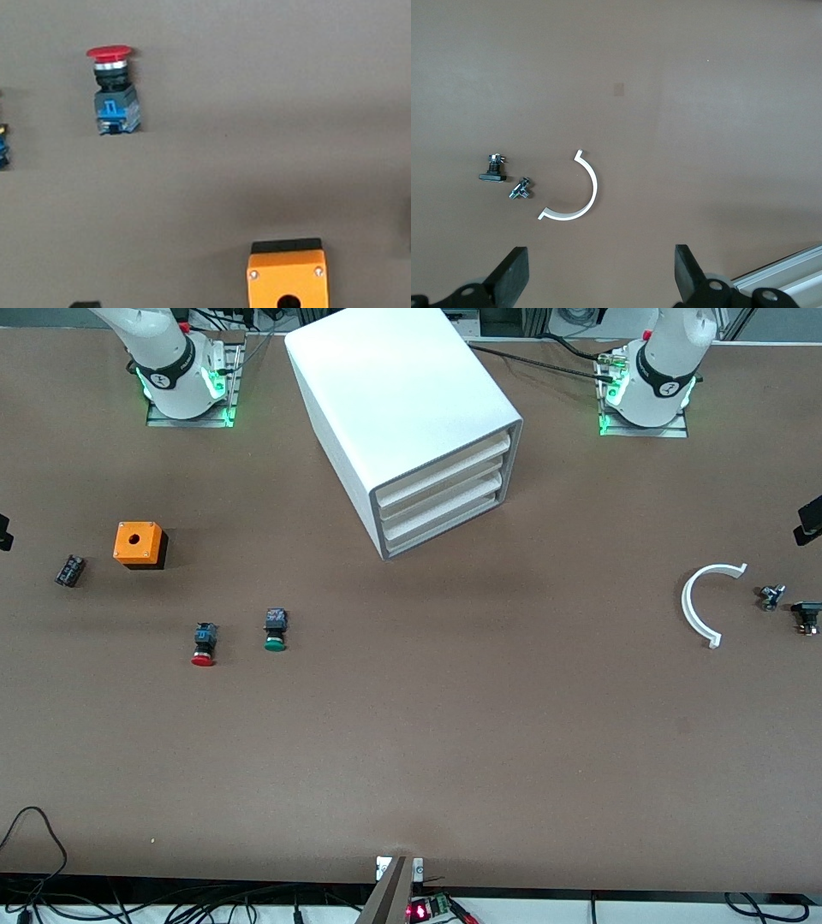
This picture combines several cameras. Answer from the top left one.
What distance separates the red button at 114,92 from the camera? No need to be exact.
I'd estimate 52 centimeters.
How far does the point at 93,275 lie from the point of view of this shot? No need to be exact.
That's 61 centimeters.
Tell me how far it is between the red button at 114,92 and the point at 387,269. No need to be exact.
32 centimeters or so.
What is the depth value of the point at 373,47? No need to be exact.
51 centimeters.
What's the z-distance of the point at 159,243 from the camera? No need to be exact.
Estimated at 59 centimeters.
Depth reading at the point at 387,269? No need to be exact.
About 56 centimeters from the camera.
